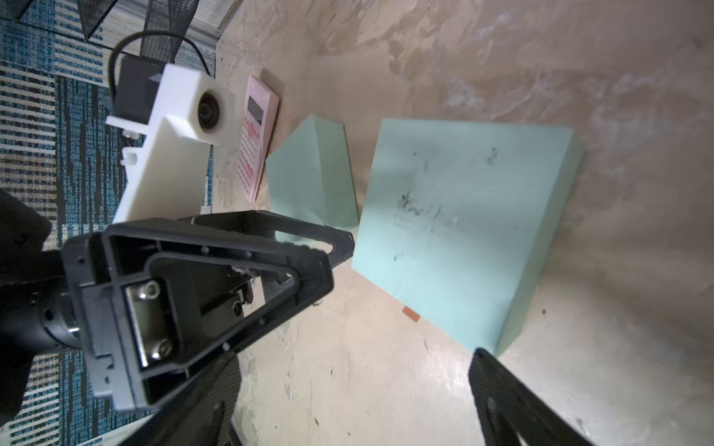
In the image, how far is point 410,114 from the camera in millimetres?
177

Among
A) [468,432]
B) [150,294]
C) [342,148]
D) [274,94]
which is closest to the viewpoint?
[150,294]

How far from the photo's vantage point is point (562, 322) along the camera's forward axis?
117 mm

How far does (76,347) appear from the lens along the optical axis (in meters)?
0.13

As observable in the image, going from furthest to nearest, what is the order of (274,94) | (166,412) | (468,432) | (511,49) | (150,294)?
(274,94), (468,432), (511,49), (150,294), (166,412)

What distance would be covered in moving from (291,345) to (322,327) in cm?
7.4

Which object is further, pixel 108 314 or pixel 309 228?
pixel 309 228

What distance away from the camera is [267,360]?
0.35 metres

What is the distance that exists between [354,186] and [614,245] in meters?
0.16

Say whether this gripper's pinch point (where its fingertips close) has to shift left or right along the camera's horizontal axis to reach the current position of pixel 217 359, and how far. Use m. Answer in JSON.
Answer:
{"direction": "left", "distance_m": 0.046}

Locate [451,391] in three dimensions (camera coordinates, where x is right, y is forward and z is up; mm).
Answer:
(62, 156, -99)

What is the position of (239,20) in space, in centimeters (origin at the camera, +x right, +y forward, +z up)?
(-19.8, 44.0, 32.8)

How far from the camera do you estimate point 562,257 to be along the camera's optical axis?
0.383 feet

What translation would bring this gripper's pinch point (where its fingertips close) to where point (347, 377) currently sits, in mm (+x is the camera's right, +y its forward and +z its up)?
(-4, 133, -82)

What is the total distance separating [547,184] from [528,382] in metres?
0.10

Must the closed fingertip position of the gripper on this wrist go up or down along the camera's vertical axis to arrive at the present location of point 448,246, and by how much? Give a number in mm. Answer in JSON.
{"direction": "up", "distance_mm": 40}

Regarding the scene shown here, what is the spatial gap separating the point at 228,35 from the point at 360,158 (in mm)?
466

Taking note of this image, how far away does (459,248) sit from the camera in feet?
0.38

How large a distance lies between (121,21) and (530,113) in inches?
28.81

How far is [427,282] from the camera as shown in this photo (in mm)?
127

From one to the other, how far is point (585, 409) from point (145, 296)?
18.9cm

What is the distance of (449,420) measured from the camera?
157mm

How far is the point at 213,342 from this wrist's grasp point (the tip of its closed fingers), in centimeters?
5.5

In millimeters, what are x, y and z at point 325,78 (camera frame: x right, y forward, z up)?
(-26, 249, 132)

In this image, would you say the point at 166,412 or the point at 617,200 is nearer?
the point at 166,412

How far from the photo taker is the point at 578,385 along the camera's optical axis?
113 millimetres

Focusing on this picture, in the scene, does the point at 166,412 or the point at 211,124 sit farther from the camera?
the point at 211,124
